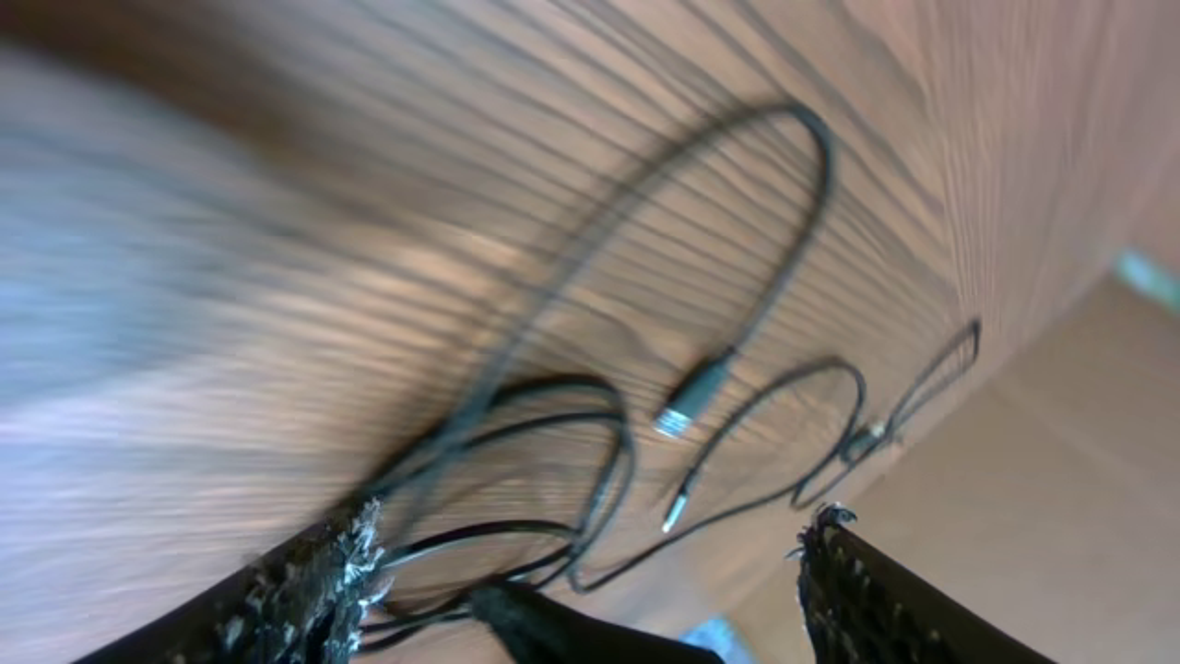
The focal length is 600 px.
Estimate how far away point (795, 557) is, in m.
1.000
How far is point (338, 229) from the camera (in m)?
0.116
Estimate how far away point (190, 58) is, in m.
0.084
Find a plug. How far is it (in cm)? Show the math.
Position in the image: (686, 404)
Edges: (662, 432), (728, 353)
Size in pixels = √((728 − 662)² + (432 − 353)²) = 103 px
Actual size ≈ 4.9 cm
Distance = focal length × actual size ÷ size in pixels = 600 × 4.9 ÷ 103 = 28.5 cm
